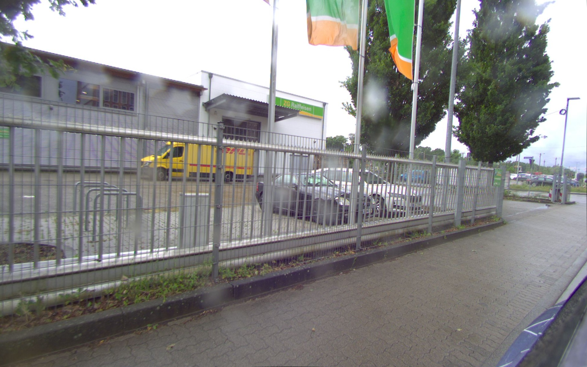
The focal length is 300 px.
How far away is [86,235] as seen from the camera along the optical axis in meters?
5.35

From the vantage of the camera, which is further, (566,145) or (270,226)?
(566,145)

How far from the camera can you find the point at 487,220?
9.02 m

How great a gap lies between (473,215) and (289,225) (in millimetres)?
4929

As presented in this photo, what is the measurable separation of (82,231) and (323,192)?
4.61 meters

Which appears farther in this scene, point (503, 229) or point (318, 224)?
point (503, 229)

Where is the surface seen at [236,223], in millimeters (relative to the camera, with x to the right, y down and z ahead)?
(-1269, 985, 7212)

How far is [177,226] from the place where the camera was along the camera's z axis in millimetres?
6598

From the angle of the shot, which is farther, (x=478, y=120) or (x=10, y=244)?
(x=478, y=120)

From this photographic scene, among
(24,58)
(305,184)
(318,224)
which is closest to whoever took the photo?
(24,58)

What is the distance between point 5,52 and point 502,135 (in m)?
23.0

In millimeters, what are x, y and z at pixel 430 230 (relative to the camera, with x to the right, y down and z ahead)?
(2997, 1039, 6460)

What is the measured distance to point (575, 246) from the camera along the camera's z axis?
7.05 meters

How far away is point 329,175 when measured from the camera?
4.25 meters

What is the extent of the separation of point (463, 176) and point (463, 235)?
4.79 ft

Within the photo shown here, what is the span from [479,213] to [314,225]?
5303mm

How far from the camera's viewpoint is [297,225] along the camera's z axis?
23.8 feet

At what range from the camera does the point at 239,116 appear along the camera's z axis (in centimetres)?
2653

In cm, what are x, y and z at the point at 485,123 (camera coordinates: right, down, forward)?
(1263, -353, 1952)

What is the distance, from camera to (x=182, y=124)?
23.6 meters

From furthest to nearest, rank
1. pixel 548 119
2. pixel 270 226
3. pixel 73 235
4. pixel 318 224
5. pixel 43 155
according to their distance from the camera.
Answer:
1. pixel 548 119
2. pixel 318 224
3. pixel 270 226
4. pixel 73 235
5. pixel 43 155

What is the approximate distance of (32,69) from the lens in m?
2.56

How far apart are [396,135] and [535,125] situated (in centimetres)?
1413
